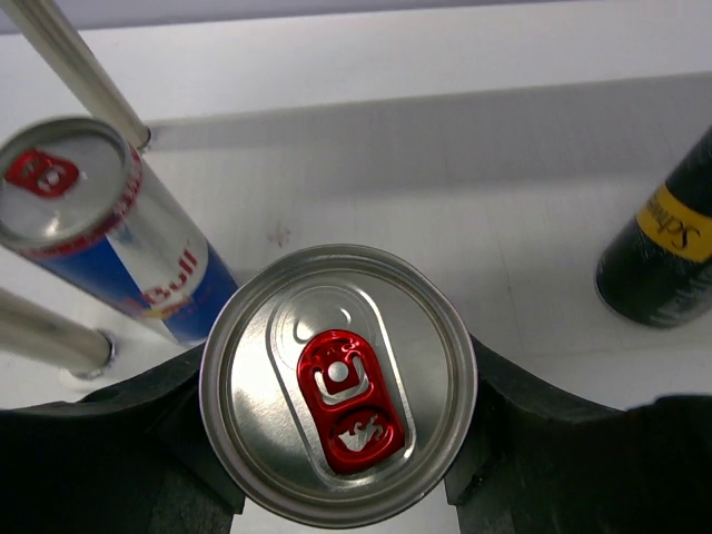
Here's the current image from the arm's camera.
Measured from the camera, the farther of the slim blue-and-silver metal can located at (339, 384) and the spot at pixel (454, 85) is the spot at pixel (454, 85).
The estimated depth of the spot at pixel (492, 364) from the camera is 9.5 cm.
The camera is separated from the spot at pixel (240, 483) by 7.5 cm.
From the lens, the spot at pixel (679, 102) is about 30.7 cm away.
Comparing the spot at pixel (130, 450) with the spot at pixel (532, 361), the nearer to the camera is the spot at pixel (130, 450).
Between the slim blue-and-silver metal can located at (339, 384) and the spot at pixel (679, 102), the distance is 34.9 cm.
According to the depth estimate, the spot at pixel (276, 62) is 43.0 cm from the camera.
